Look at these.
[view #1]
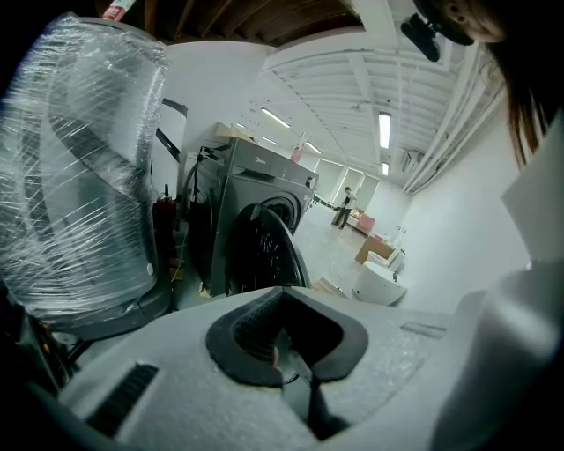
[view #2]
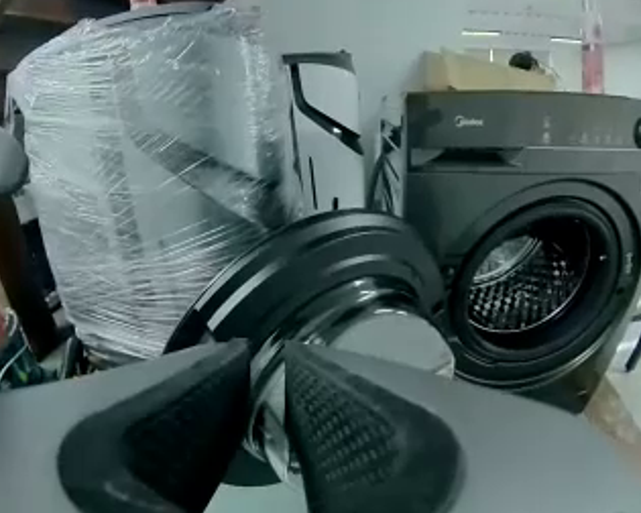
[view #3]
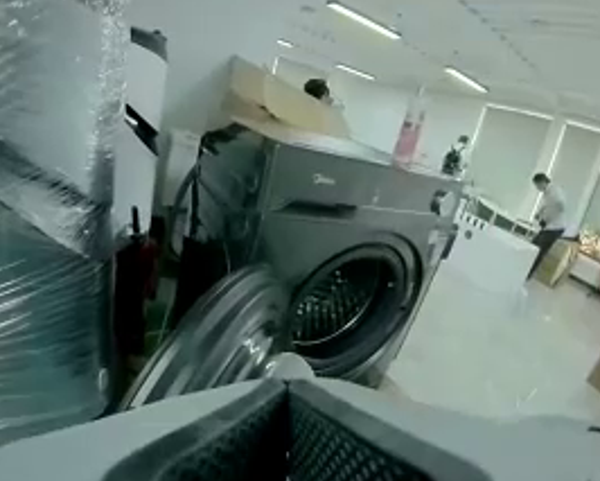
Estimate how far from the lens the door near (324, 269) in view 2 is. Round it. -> 0.3 metres.
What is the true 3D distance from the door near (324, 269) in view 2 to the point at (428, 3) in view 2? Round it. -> 1.9 metres.
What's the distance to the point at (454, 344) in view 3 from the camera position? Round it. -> 2.4 metres.
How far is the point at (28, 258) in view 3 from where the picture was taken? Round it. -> 0.4 metres.
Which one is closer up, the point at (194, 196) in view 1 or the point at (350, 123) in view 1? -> The point at (194, 196) in view 1.
